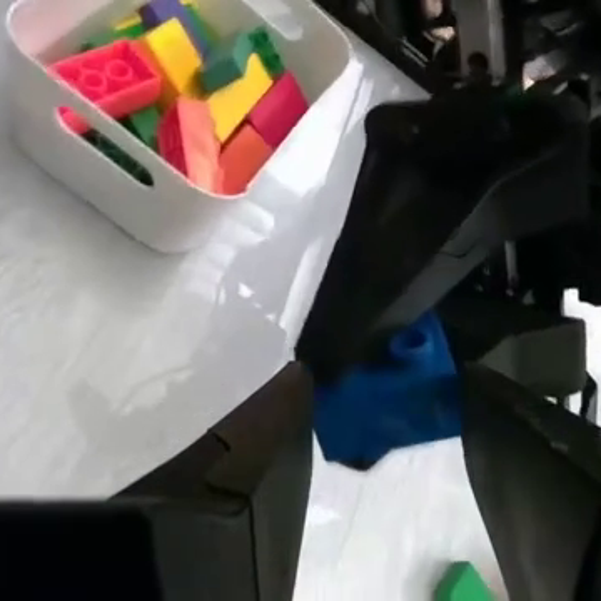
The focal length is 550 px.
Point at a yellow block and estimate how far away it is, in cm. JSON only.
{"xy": [169, 44], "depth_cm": 31.8}
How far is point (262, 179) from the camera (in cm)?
40.2
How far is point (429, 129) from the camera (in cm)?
13.9
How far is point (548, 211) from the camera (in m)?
0.131
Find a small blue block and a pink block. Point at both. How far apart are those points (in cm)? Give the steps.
Small blue block: at (388, 409), depth ≈ 11.1 cm
Pink block: at (277, 114), depth ≈ 36.9 cm
Gap in the image plane ≈ 15.6 cm
Depth gap = 36.9 - 11.1 = 25.8 cm
Distance = √(gap in the image plane² + depth gap²) = √(15.6² + 25.8²) = 30.1 cm
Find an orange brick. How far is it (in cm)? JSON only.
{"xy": [247, 151], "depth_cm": 34.2}
